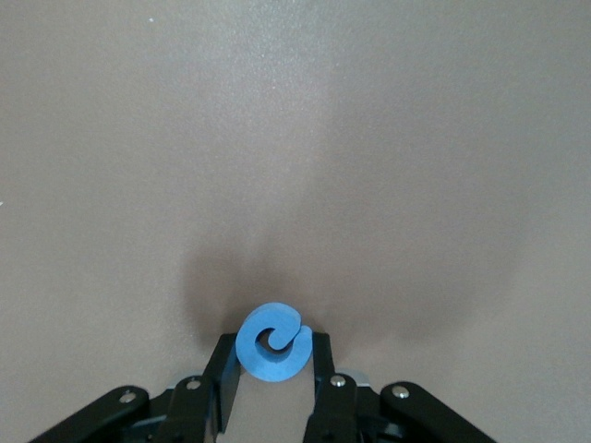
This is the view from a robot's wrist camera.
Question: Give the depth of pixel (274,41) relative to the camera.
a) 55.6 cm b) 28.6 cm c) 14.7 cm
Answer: c

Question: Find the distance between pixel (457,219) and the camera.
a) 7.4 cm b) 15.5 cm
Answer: b

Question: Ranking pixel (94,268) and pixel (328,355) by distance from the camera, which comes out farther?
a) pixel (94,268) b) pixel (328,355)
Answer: a

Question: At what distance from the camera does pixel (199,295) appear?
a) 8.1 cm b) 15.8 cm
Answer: b

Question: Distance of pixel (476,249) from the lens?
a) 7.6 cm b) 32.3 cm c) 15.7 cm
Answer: c

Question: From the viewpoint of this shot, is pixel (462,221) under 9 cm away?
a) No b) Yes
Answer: a

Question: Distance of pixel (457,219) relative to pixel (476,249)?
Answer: 1.6 cm

